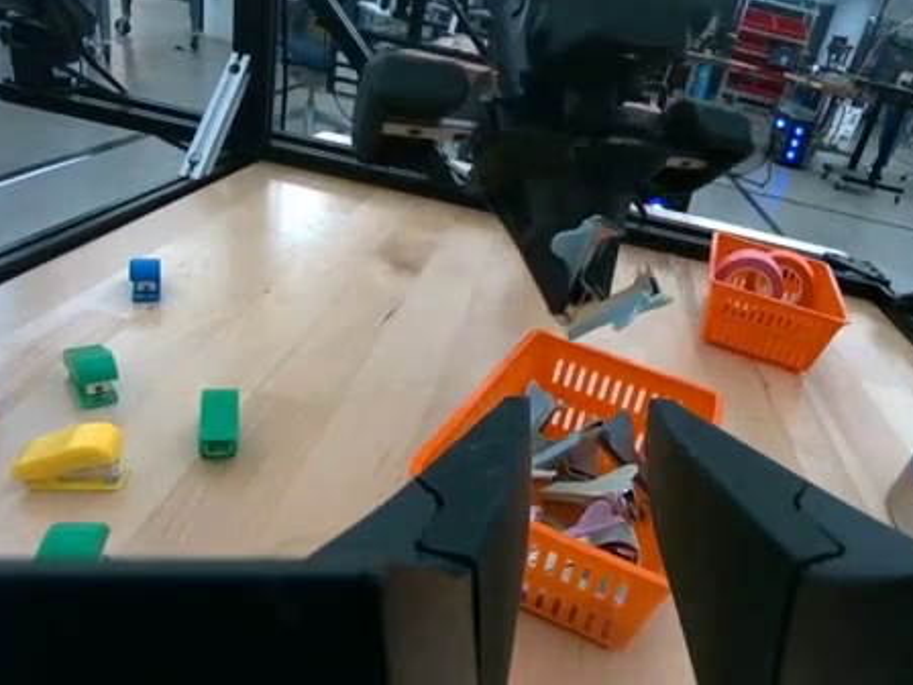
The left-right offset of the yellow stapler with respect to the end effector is 8.0 inches to the left.
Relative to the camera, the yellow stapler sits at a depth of 10.6 inches.
